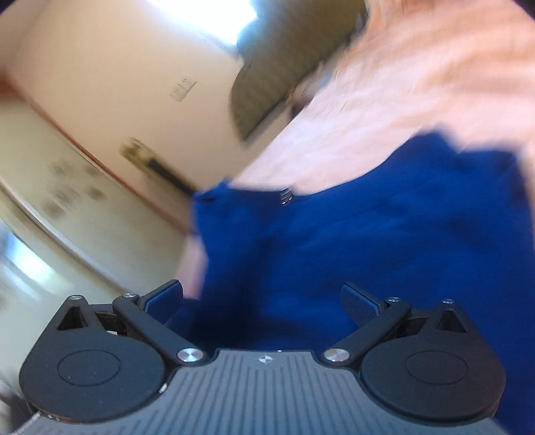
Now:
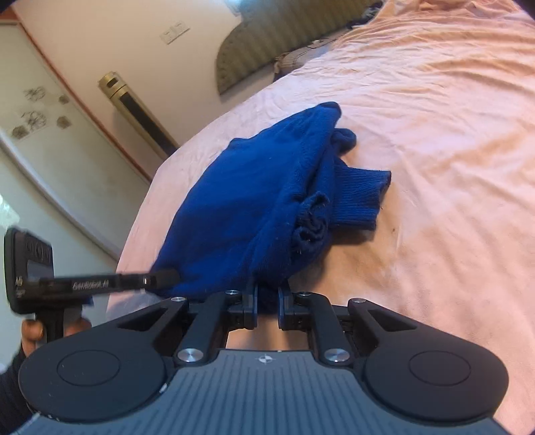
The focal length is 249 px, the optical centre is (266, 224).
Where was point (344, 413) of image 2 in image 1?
on the gripper
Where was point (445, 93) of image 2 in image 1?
[451, 119]
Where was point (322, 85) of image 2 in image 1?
[329, 128]
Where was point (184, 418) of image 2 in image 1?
on the gripper
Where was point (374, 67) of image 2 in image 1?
[376, 96]
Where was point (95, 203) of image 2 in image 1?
[141, 268]
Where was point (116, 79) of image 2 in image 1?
[138, 146]
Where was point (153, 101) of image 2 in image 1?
[179, 159]
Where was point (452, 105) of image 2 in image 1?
[460, 136]
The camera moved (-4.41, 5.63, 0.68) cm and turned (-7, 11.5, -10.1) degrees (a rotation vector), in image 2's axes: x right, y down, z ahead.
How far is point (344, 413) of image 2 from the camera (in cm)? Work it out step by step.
Same point in image 1: it moves with the camera, so can't triangulate
Depth by eye ≈ 3.8 cm
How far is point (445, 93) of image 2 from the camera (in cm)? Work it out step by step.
Same point in image 1: (451, 119)
Lens distortion: too large to triangulate
Depth by eye ≈ 22.1 cm
